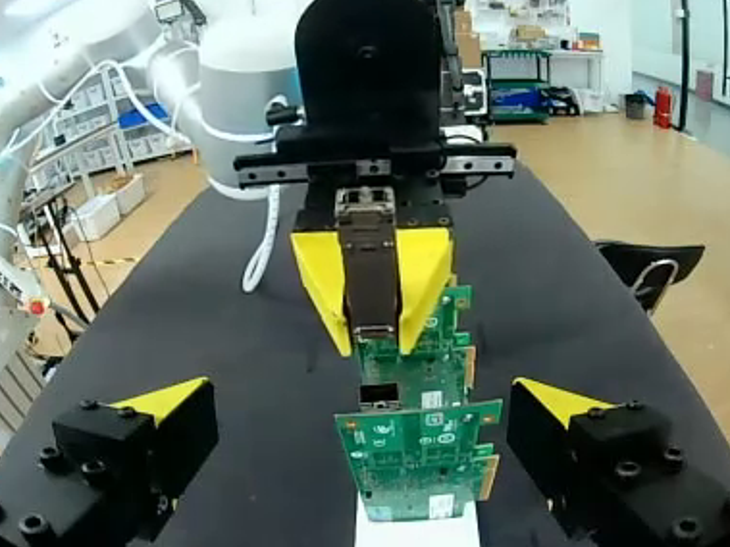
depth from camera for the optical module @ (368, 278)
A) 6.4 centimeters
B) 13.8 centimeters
B
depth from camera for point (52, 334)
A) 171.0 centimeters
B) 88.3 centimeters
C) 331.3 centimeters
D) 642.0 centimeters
A
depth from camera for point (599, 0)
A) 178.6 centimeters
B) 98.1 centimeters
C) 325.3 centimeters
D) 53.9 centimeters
C
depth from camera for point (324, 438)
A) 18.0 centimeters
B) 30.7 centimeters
B
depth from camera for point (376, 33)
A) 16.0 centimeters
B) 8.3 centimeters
A
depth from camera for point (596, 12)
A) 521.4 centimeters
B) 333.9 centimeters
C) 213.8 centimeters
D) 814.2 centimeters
B
